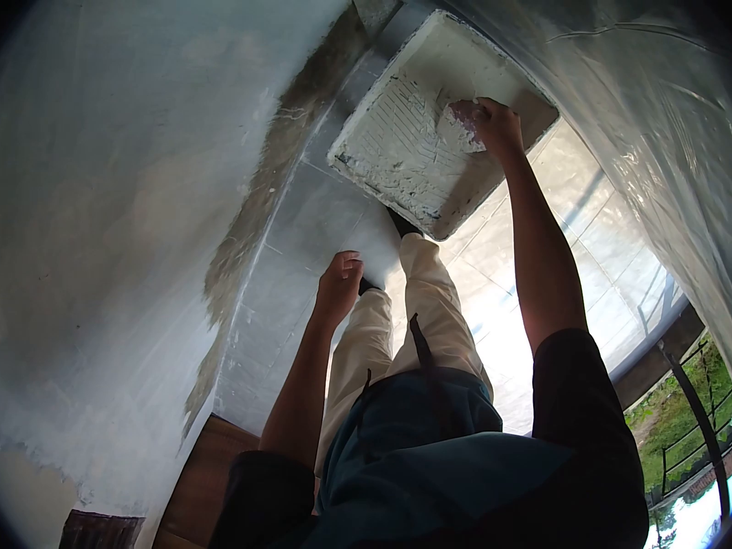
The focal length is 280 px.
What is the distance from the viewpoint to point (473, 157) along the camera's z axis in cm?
45.4

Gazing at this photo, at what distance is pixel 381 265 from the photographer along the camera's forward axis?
1.13 metres

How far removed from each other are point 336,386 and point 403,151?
1.853ft

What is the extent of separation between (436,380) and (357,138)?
1.439ft

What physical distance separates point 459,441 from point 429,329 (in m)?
0.33

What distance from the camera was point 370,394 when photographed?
46.9 centimetres

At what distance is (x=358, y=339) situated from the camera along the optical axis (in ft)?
2.65

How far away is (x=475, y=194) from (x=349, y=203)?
613 mm

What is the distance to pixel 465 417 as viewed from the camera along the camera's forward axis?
358 mm

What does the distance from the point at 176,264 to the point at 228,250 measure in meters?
0.34

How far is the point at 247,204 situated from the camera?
69.5 cm

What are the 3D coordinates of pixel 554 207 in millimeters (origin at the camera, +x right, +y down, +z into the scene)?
(746, -270, 911)

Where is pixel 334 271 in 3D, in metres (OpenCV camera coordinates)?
(-0.048, -0.005, 0.436)

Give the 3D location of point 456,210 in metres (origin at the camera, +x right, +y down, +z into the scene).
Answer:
(0.173, -0.124, 0.514)

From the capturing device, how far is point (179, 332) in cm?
62.2

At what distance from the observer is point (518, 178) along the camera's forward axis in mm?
318

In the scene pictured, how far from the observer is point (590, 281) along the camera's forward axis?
3.352 feet

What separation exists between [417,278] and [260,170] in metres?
0.49
